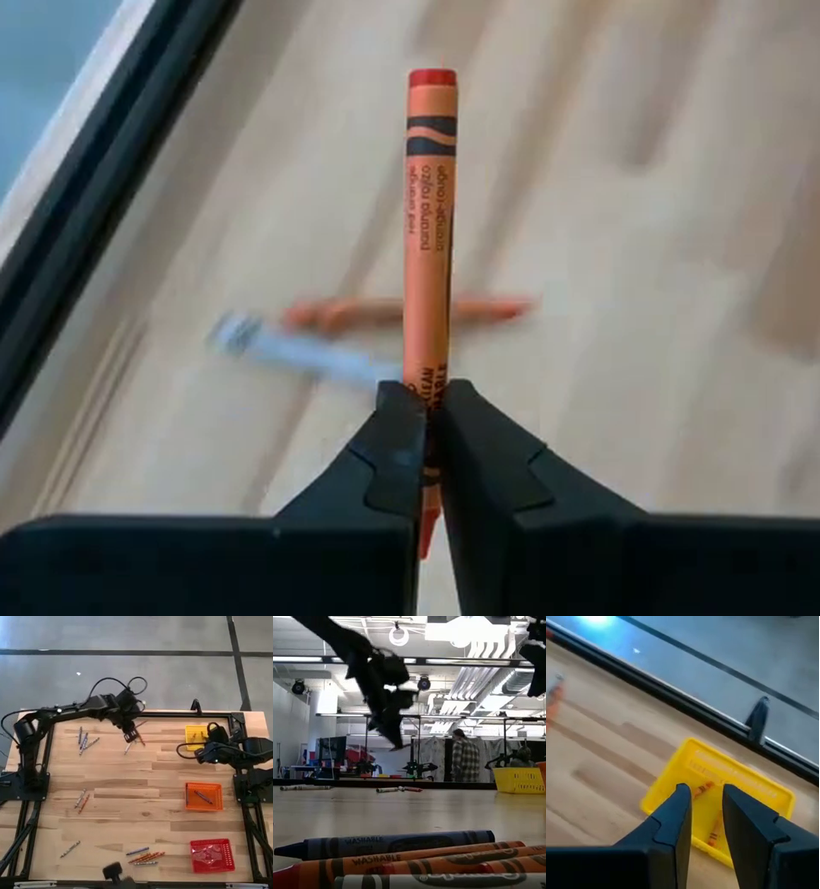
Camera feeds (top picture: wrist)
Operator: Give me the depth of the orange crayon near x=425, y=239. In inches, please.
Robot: approximately 3.7 inches
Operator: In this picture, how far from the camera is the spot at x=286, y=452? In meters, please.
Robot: approximately 0.200 meters
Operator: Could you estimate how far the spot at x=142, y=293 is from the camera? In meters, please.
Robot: approximately 0.202 meters
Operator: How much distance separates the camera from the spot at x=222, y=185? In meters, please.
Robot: approximately 0.211 meters
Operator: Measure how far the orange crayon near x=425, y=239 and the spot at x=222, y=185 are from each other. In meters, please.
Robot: approximately 0.144 meters
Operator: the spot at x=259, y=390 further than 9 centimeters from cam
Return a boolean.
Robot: true
